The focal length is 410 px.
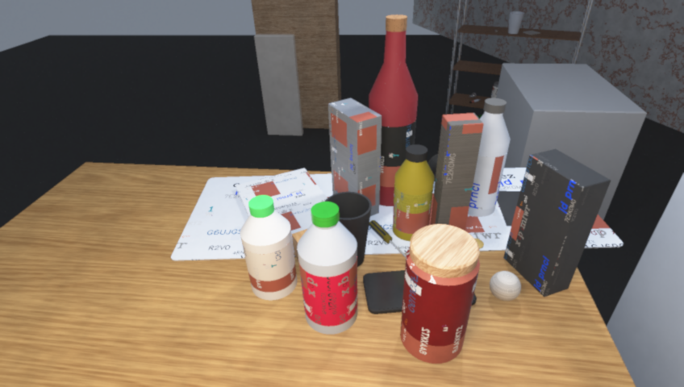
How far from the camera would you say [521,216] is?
54.4 centimetres

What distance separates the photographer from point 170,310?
538 mm

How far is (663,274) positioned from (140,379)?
902mm

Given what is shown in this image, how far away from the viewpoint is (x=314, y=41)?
239.0 cm

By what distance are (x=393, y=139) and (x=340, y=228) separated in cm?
24.5

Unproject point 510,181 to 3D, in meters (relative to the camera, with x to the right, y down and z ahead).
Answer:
(0.317, -0.023, 0.770)

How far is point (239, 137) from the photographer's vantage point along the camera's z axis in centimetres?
262.5

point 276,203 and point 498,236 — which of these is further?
point 276,203

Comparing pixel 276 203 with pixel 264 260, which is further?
pixel 276 203

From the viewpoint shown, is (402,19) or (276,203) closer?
(402,19)

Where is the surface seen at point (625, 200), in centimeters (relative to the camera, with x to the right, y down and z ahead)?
(133.5, 3.2, 193.6)

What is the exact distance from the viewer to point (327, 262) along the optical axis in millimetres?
437

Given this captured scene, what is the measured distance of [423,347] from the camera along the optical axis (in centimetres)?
44.6

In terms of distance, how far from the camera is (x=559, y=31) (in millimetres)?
2151

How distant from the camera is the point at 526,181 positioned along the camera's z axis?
52.2 cm

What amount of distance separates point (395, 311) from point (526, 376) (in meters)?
0.16

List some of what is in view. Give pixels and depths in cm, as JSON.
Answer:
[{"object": "jar", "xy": [438, 292], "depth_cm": 39.5}, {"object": "box", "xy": [356, 149], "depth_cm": 61.0}, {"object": "bottle", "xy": [394, 106], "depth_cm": 61.2}]

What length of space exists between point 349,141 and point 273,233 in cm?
19.9
